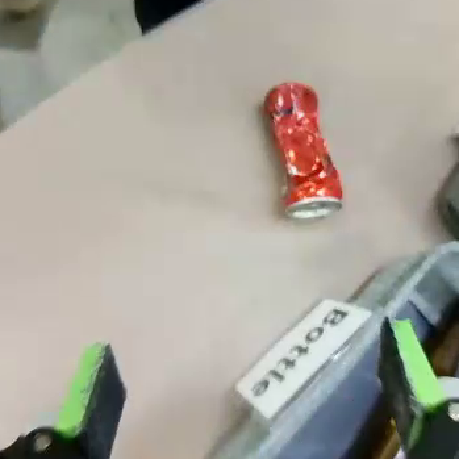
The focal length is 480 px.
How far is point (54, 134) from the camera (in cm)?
42.8
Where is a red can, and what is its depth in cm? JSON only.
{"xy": [313, 184], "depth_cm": 40.2}
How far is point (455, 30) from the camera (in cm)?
55.3
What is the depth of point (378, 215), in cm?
45.2
